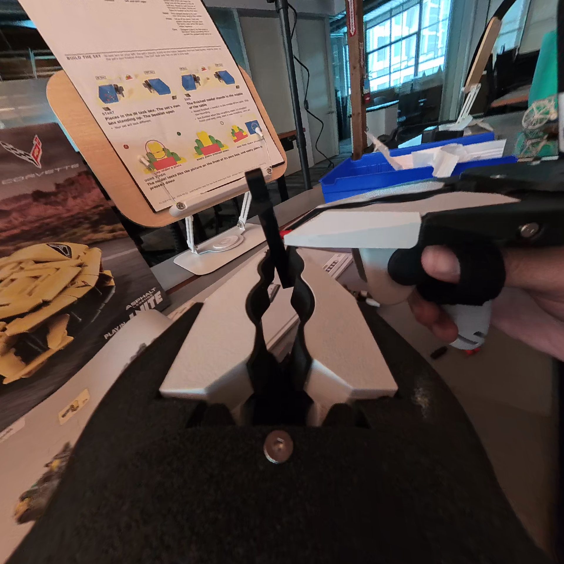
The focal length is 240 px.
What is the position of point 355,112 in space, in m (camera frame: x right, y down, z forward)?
(1.176, -2.722, 3.797)

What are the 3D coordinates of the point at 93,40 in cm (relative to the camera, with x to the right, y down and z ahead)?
(-27.5, -35.2, 34.6)

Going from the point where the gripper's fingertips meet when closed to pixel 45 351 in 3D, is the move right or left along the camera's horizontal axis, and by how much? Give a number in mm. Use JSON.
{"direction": "left", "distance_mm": 275}

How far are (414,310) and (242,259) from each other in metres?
0.375

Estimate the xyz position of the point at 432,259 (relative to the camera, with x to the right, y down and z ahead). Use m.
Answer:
(0.071, -0.011, 0.112)

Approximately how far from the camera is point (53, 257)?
271mm

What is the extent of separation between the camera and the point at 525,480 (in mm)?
139

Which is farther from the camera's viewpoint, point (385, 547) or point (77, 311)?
point (77, 311)

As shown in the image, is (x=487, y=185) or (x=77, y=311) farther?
(x=77, y=311)

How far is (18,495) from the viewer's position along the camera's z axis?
19.7 cm

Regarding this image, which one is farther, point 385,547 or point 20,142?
point 20,142

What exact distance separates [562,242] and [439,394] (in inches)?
3.37

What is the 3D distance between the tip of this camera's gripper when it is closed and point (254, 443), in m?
0.114

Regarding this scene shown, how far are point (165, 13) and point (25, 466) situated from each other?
65.7 centimetres

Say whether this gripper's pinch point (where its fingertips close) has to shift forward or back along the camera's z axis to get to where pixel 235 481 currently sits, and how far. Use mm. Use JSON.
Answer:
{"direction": "back", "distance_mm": 108}

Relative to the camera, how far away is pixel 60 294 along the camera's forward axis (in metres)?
0.281

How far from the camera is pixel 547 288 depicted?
11.1 centimetres

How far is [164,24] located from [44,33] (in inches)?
7.03

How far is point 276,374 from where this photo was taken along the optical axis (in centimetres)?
22.6

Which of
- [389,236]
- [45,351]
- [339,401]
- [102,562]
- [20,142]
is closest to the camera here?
[102,562]

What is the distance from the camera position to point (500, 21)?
1005 mm

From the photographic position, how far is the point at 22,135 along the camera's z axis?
24.3 cm

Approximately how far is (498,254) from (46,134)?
40.9cm

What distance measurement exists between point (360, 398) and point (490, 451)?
16.4 cm

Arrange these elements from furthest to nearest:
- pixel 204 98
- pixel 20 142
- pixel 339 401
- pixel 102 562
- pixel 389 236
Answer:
pixel 204 98, pixel 20 142, pixel 389 236, pixel 339 401, pixel 102 562

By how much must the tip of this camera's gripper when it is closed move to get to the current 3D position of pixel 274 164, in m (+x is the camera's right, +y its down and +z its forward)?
(-0.016, -0.227, 0.335)

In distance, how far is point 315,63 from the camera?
459.4cm
